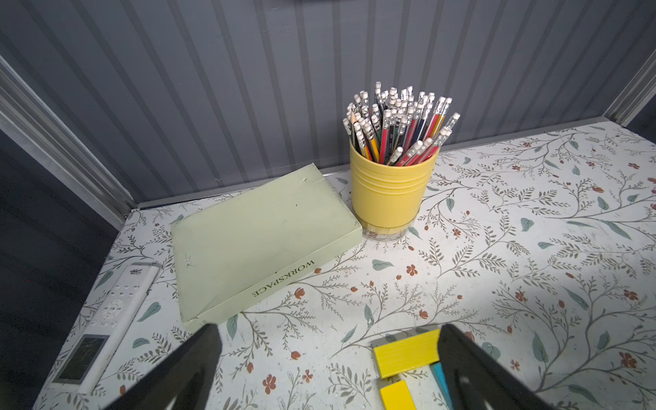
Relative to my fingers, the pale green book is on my left.
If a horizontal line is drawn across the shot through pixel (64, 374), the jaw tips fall above it.
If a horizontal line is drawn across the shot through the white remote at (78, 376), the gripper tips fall above it.
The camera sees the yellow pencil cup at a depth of 29 centimeters.
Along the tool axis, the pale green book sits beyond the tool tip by 23 centimeters.
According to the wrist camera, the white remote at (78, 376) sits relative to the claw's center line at 21 centimeters down.
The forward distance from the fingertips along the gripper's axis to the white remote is 10 centimeters.
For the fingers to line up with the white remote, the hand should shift 30 centimeters left.
